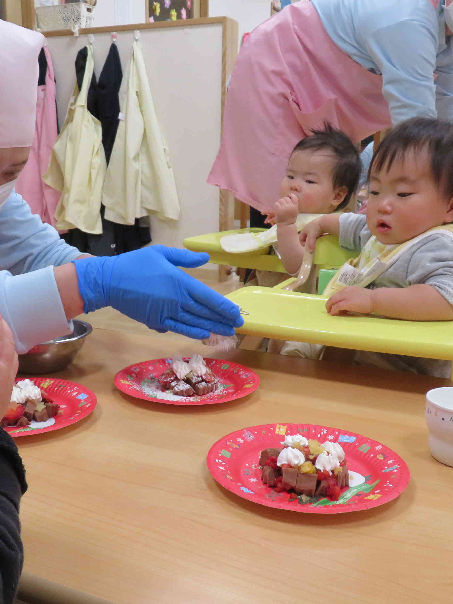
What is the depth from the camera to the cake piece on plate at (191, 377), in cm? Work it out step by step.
Opposite edges: (156, 379), (217, 379)
Actual size parallel to the image plane ≈ 9.4 cm
Apparent size = 217 - 156 = 61 px
Focal length ≈ 630 px
Distance from the camera = focal length · actual size / apparent size = 630 · 9.4 / 61 = 97.1 cm
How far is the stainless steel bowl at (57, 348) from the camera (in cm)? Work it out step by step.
Opposite edges: (20, 373), (91, 326)
Actual size parallel to the image plane ≈ 14.4 cm
Apparent size = √((91 - 20)² + (373 - 326)²) = 85 px
Distance from the camera = focal length · actual size / apparent size = 630 · 14.4 / 85 = 106.7 cm
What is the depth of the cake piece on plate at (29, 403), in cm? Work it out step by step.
Opposite edges: (6, 411), (58, 411)
Actual size parallel to the image plane ≈ 7.2 cm
Apparent size = 58 - 6 = 52 px
Distance from the camera = focal length · actual size / apparent size = 630 · 7.2 / 52 = 87.2 cm
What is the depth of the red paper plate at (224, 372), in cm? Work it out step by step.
Opposite edges: (113, 381), (259, 381)
Actual size parallel to the image plane ≈ 23.3 cm
Apparent size = 259 - 113 = 146 px
Distance from the camera = focal length · actual size / apparent size = 630 · 23.3 / 146 = 100.5 cm
